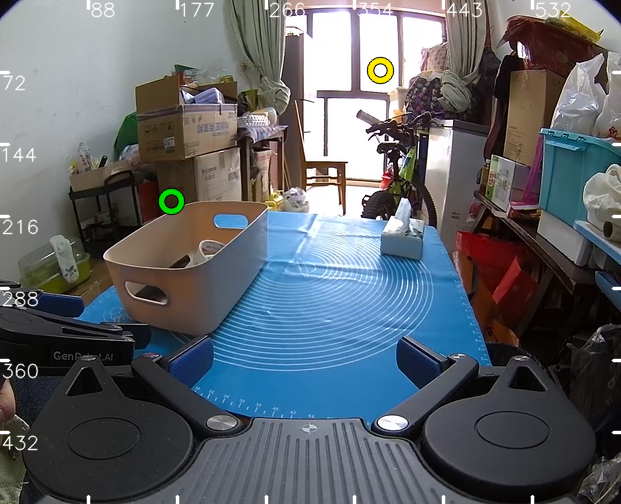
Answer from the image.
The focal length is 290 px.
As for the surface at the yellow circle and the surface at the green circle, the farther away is the surface at the yellow circle.
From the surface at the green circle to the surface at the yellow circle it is 2.790 m.
